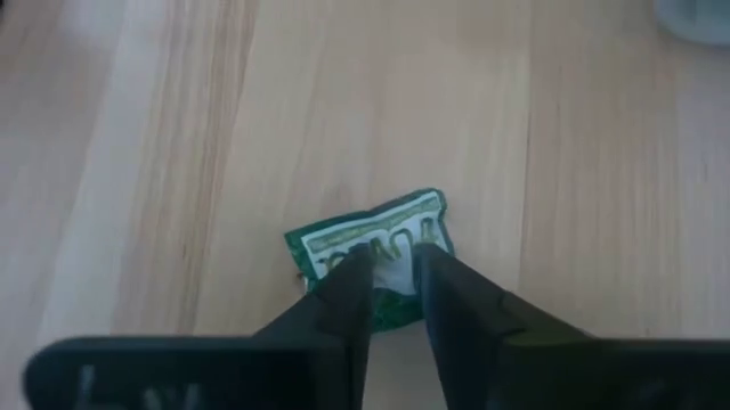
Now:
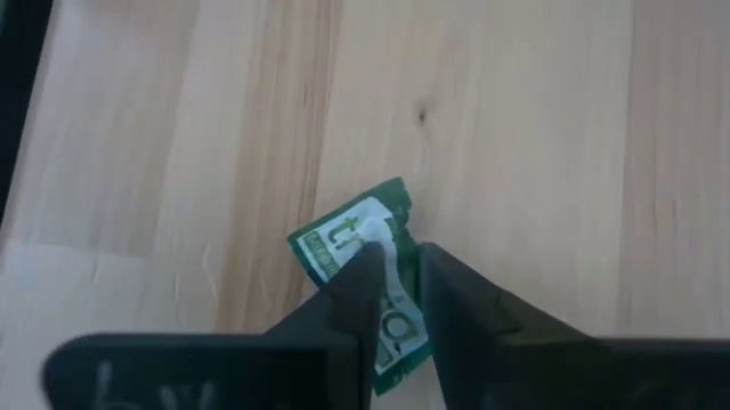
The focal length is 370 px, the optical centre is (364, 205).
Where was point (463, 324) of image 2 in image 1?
on the gripper
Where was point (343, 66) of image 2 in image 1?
[220, 206]
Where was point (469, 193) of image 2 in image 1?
hidden
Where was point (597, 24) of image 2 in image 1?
[497, 157]
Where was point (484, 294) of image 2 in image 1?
on the gripper
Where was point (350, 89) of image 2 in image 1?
[225, 231]
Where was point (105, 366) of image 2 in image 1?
on the gripper
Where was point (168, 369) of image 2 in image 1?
on the gripper
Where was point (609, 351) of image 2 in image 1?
on the gripper
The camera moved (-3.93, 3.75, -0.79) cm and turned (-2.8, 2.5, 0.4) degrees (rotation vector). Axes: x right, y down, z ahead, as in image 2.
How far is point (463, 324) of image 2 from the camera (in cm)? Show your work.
Match in image 1: it moves with the camera, so can't triangulate
Estimated depth ~ 7.3 cm
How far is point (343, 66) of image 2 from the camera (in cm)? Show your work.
Match in image 1: (220, 206)
Lens distortion: small
Corrected for the turn = (220, 206) rotated by (2.8, -2.5, -0.4) degrees = (201, 189)
Parallax in x = 201 - 343 = -142 px
Pixels from centre = 201 - 364 = -163 px
Depth = (focal length * move right - pixels from centre * move ahead) / parallax = (370 * (-3.93) - (-163) * (-0.79)) / (-142) = (-1454.1 - 128.77) / (-142) = -1582.87 / (-142) = 11.1 cm
